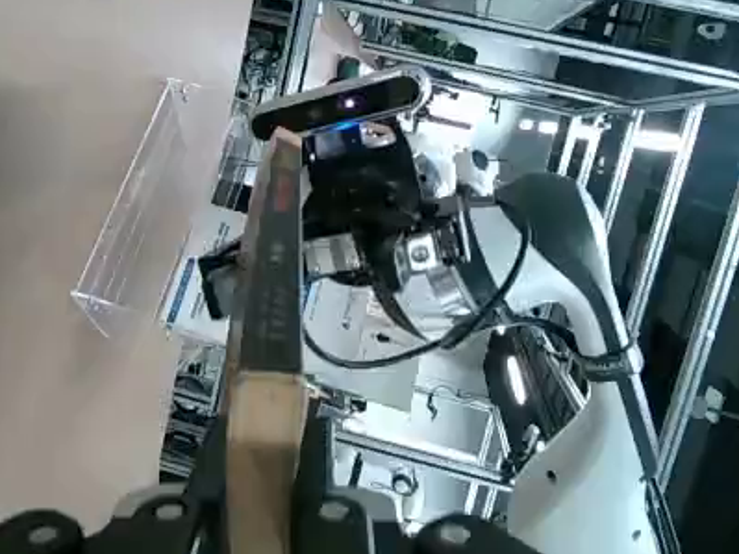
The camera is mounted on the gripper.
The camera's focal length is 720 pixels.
What's the depth to the surface at [536, 280]? Use cm. Reply in plain English.
Its depth is about 52.1 cm.
What's the depth to the surface at [87, 354]? Use cm. Reply in plain English.
Its depth is about 87.5 cm.
What's the depth to the surface at [391, 545]? Use cm. Reply in plain English.
Its depth is about 10.6 cm.
What's the depth to the surface at [199, 241]? Use cm. Reply in plain English.
Its depth is about 88.5 cm.
What's the depth to the surface at [260, 119]? Use cm. Reply in plain English.
Its depth is about 39.5 cm.
What's the depth to the surface at [89, 327]? Use cm. Reply in plain English.
Its depth is about 85.9 cm.
